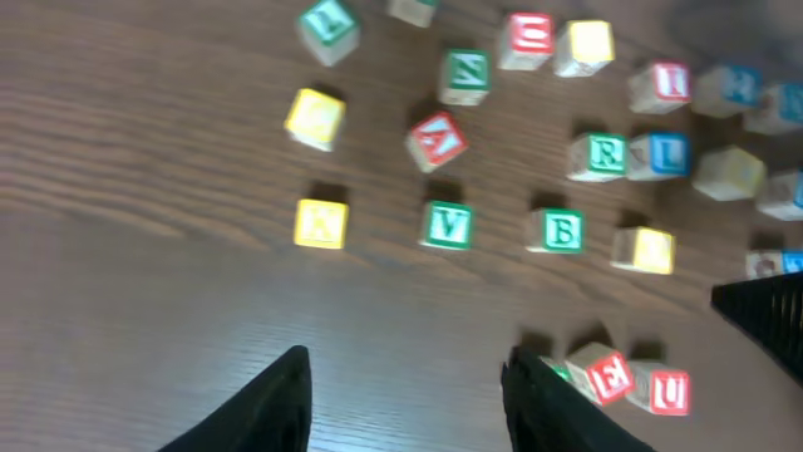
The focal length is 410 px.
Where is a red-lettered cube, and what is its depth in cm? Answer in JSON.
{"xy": [525, 39], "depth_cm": 29.5}
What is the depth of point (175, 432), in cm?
27.6
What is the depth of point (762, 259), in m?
0.332
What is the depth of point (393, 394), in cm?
29.8
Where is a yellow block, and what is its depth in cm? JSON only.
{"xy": [321, 215], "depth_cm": 26.8}
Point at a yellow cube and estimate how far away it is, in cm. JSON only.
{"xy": [314, 121], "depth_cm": 27.1}
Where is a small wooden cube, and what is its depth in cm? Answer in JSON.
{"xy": [328, 25], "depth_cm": 27.6}
